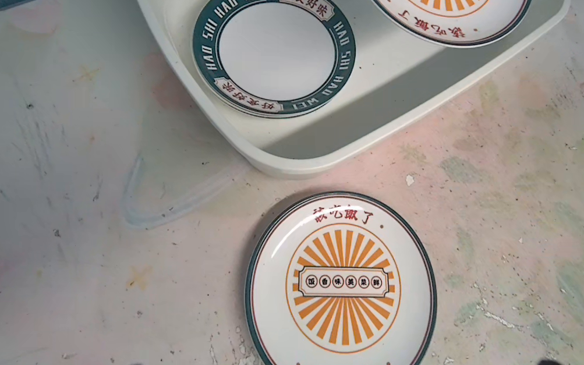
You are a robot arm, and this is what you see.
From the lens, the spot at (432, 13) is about 0.314 m away.
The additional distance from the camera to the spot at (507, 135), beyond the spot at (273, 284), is 0.067 m.
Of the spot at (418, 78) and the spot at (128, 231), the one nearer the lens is the spot at (128, 231).
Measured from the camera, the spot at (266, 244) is 0.382 m away.
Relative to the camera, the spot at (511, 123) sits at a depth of 0.452 m.
